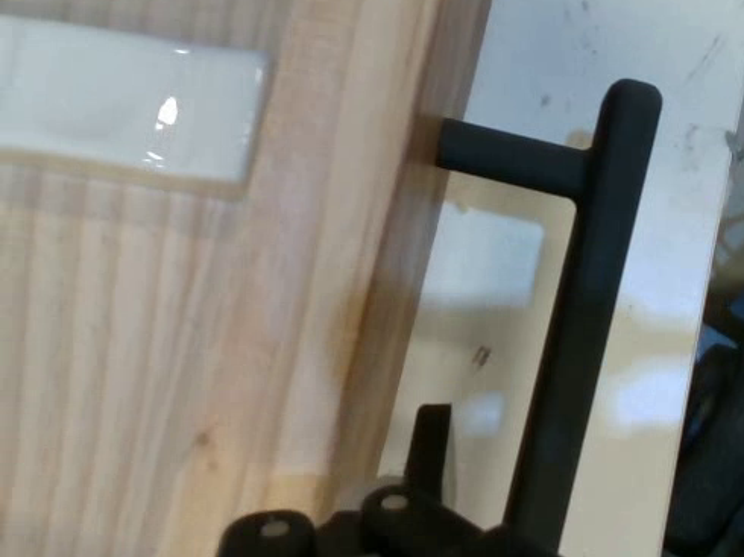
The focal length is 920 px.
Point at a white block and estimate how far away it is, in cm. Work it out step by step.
Position in the image: (129, 103)
Edges: (117, 166), (135, 35)
Apparent span = sqrt((135 - 117)^2 + (166 - 35)^2) = 132 px
Physical span: about 4.0 cm
Depth = focal length * physical span / apparent span = 920 * 4.0 / 132 = 27.9 cm
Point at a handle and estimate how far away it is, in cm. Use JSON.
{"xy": [585, 316], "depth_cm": 22.6}
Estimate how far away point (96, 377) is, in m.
0.29
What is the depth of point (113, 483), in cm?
28.9
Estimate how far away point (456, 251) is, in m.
0.31
